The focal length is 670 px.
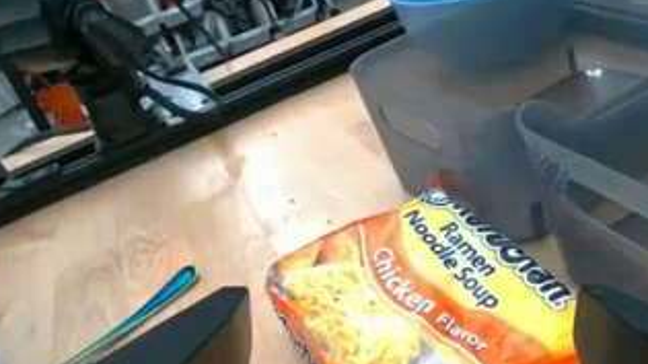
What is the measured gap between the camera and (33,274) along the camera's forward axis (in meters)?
0.48

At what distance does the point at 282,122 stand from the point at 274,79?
5.6 centimetres

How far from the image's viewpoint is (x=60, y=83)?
56.0 centimetres

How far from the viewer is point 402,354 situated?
250mm

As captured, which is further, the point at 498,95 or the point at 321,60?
the point at 321,60

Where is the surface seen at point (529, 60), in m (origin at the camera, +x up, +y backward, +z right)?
(0.085, -0.461, 0.144)

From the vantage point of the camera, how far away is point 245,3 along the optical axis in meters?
2.22

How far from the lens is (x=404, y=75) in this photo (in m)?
0.41

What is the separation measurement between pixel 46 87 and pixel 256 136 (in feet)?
0.61

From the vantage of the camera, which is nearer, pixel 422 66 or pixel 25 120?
pixel 422 66

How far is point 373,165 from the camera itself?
456 millimetres

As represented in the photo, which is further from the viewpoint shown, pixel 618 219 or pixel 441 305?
pixel 441 305

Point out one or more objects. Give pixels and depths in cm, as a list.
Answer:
- orange chicken ramen packet [430,323]: 25.9 cm

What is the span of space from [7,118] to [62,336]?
8.139ft

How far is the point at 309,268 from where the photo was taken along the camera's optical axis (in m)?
0.30

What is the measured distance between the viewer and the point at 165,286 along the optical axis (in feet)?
1.32

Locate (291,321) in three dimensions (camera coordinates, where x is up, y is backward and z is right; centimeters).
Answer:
(-6.1, -29.0, -1.4)

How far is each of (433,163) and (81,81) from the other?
34.3cm
